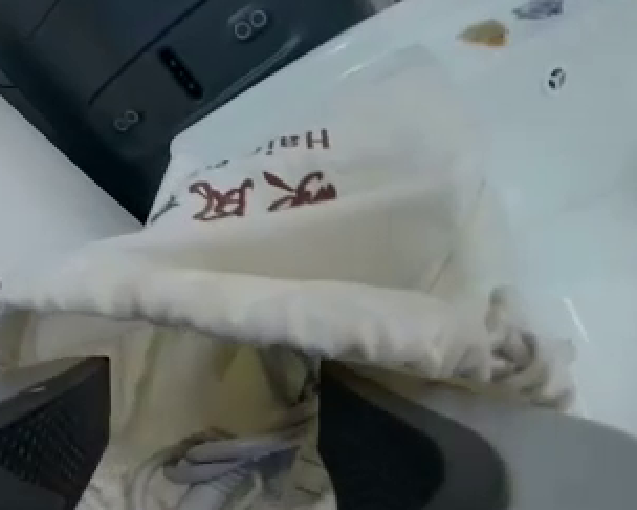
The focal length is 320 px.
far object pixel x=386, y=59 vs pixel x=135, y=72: pixel x=135, y=72
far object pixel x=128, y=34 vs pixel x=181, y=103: pixel x=181, y=103
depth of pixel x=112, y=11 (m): 0.27
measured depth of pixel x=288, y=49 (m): 0.37
